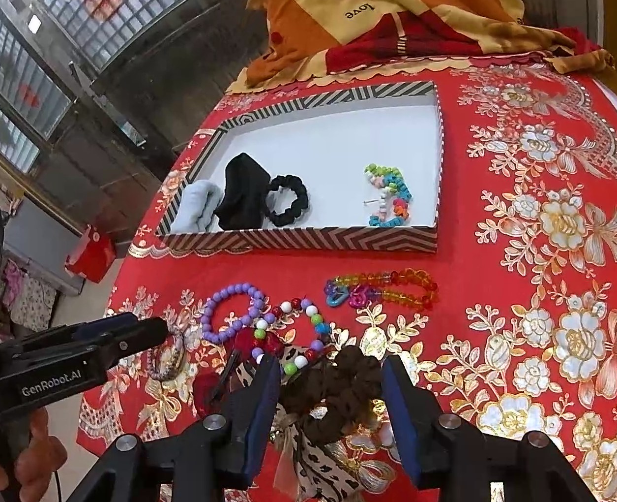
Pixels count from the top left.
the leopard-print bow @ (313, 459) z-depth (inches) ... 6.5
nearer item, the point at (336, 347) vs the point at (92, 301) ... point at (336, 347)
farther from lens, the point at (415, 339) or the point at (470, 151) ... point at (470, 151)
camera-to-brown scrunchie @ (337, 390) distance (inches) ... 7.3
range to the point at (576, 331) (inches) ... 5.9
measured depth of the point at (397, 109) (inches) ... 13.7
spatial distance the point at (397, 109) to the brown scrunchie @ (337, 390) (inches) ... 13.2
